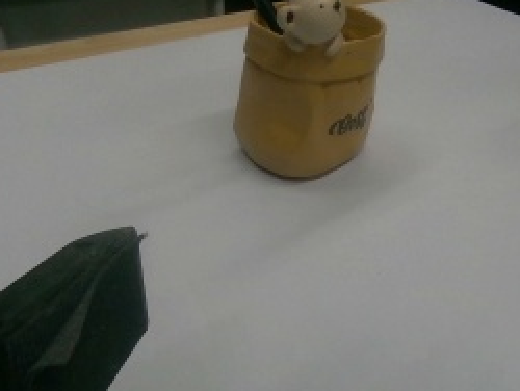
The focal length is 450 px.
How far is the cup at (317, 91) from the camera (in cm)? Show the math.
Actual size ≈ 7.4 cm
Edges: (241, 81), (373, 99)
Size in pixels = √((373 − 241)² + (99 − 81)²) = 133 px
Distance from the camera = focal length × actual size ÷ size in pixels = 450 × 7.4 ÷ 133 = 25.0 cm
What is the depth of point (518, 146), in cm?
31.7
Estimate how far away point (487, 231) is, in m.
0.243
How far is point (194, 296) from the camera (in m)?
0.193
